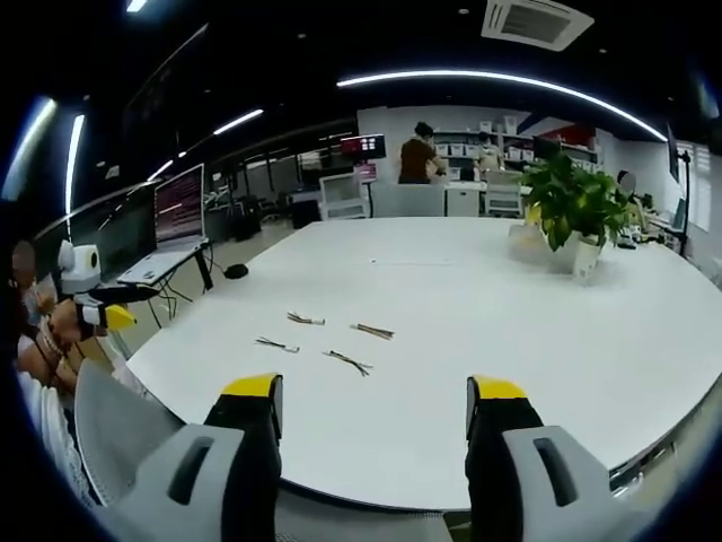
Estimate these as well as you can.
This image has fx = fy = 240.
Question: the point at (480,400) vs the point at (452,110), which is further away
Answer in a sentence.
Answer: In terms of distance to the camera, between the point at (480,400) and the point at (452,110) the larger belongs to the point at (452,110).

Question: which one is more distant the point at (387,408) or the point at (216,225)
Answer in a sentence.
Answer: Of the pair the point at (387,408) and the point at (216,225), the one farther out is the point at (216,225).

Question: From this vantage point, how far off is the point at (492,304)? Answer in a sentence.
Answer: In camera coordinates, the point at (492,304) has a depth of 0.45 m.

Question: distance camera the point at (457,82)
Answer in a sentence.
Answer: The point at (457,82) has a depth from the camera of 3.49 m.

